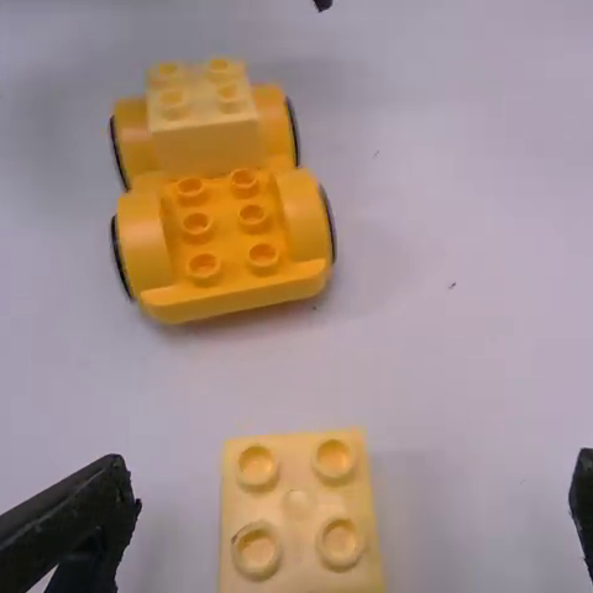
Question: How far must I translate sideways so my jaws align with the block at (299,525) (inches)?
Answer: left: 0.4

